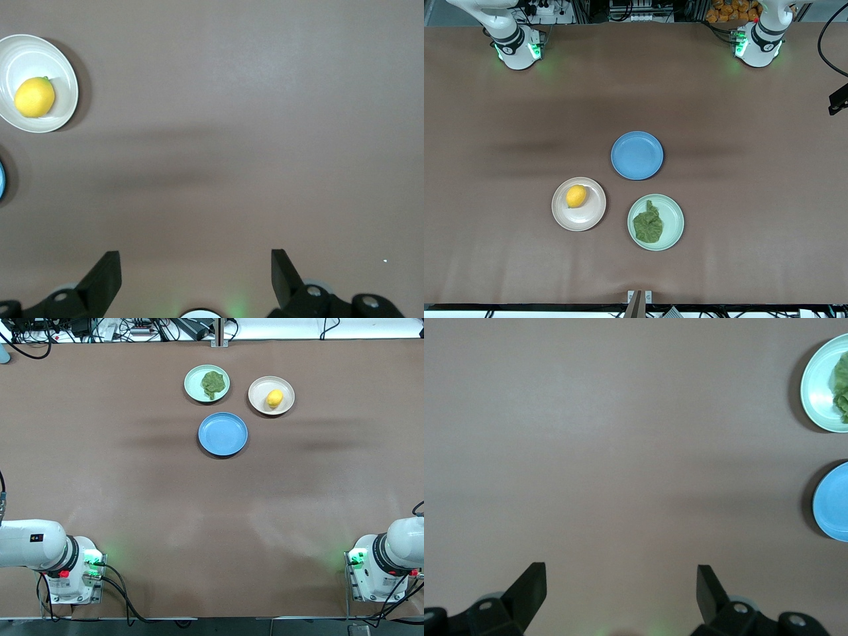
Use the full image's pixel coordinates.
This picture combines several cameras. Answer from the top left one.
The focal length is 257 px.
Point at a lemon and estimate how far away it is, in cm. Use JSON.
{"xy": [34, 97], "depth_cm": 49.4}
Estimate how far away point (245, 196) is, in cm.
59.7
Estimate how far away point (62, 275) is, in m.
0.663
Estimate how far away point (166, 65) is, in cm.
53.7
